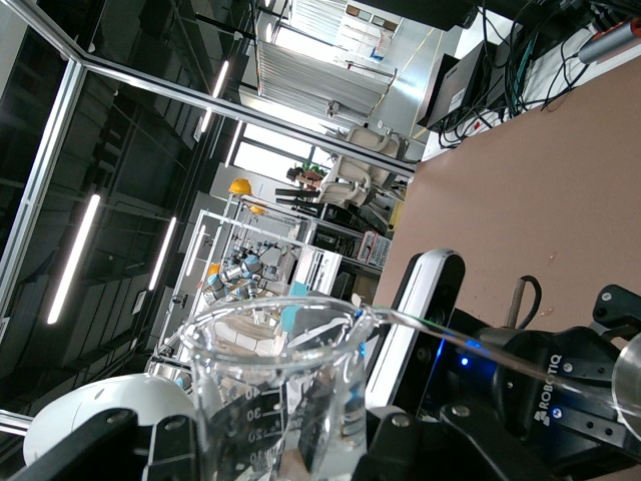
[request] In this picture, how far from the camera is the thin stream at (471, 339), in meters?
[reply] 0.250 meters
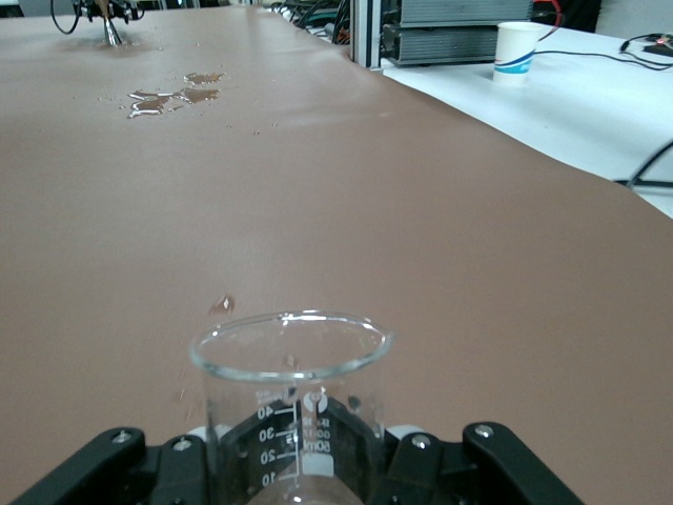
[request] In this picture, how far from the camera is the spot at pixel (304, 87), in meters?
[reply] 0.633 meters
